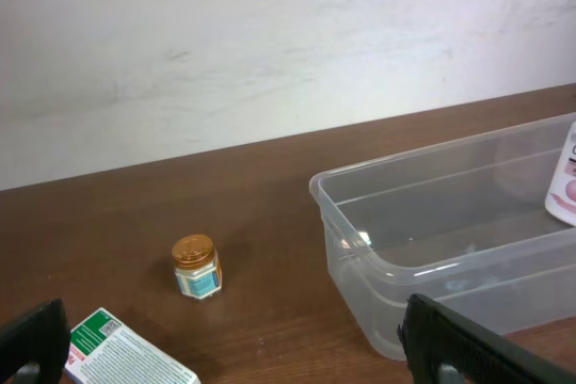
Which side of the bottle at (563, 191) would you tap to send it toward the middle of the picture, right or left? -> right
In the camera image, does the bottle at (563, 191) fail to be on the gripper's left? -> yes
